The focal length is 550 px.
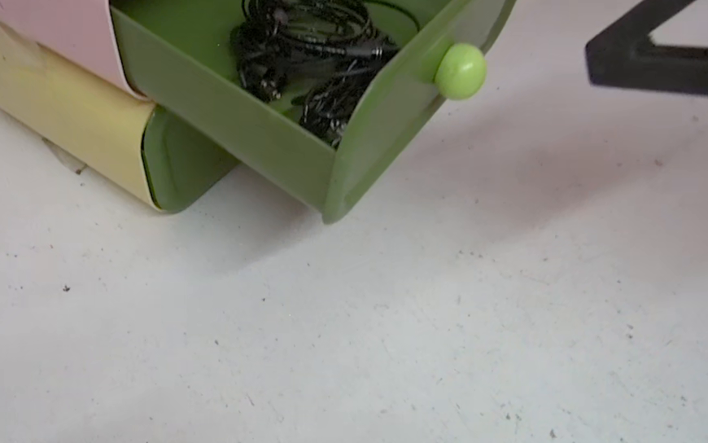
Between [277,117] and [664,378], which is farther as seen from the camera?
[664,378]

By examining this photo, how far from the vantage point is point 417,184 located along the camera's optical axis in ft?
1.22

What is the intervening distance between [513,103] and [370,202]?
0.15 m

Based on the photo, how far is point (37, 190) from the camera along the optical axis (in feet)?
1.10

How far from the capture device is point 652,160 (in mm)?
408

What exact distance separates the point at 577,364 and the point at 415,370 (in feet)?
0.27

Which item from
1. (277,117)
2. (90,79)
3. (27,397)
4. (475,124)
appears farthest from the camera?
(475,124)

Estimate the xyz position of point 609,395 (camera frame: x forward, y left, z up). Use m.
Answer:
(0.281, -0.122, -0.081)

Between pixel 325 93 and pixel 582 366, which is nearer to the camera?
pixel 325 93

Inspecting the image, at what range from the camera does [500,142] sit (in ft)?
1.34

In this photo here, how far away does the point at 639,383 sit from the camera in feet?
0.94

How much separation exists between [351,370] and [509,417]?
77 millimetres

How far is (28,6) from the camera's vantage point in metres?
0.27

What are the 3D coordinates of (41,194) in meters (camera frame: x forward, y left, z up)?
(0.333, 0.204, 0.017)

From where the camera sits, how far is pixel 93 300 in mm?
283

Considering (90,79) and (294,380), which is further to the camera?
(90,79)

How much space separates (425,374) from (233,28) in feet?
0.66

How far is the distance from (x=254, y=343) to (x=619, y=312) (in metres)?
0.20

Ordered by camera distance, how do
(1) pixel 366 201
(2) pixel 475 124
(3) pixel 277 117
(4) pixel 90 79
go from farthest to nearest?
(2) pixel 475 124, (1) pixel 366 201, (4) pixel 90 79, (3) pixel 277 117

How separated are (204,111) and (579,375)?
21.8 cm

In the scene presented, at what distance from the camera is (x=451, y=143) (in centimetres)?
40.1

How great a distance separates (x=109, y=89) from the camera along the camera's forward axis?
0.29m

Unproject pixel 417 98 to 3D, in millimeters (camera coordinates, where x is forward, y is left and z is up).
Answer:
(263, -26, 50)
